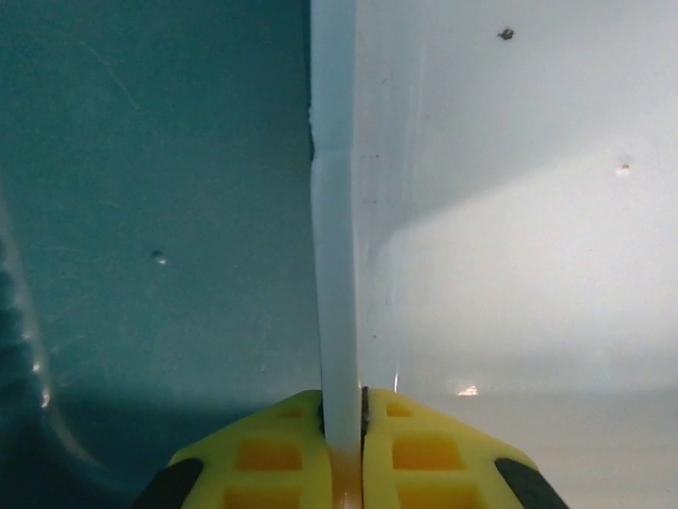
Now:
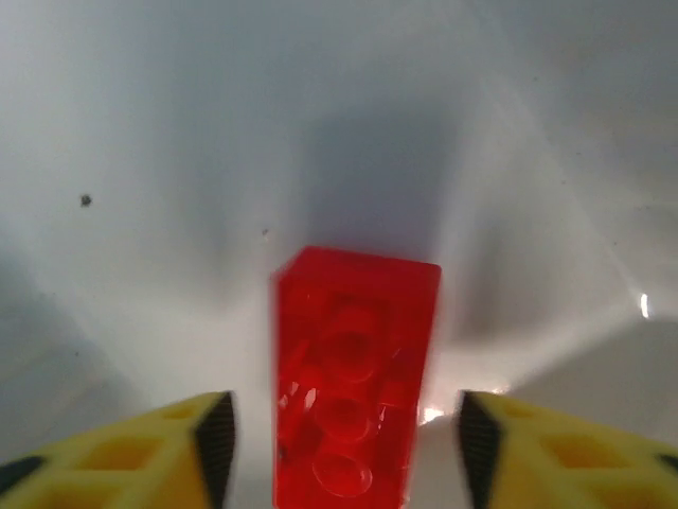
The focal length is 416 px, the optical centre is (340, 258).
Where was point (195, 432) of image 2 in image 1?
on the gripper
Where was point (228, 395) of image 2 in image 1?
on the gripper
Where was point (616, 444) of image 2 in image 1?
on the gripper
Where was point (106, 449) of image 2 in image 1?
on the gripper
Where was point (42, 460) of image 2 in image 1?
on the gripper
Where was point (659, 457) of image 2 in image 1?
on the gripper
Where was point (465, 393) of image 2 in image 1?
on the gripper
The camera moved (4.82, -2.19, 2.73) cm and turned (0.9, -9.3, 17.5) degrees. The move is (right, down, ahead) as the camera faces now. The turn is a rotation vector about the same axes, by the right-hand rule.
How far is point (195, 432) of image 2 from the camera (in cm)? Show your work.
Same point in image 1: it moves with the camera, so can't triangulate
Estimated depth ≈ 7.2 cm
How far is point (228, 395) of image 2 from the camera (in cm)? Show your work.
Same point in image 1: it moves with the camera, so can't triangulate
Estimated depth ≈ 9.0 cm
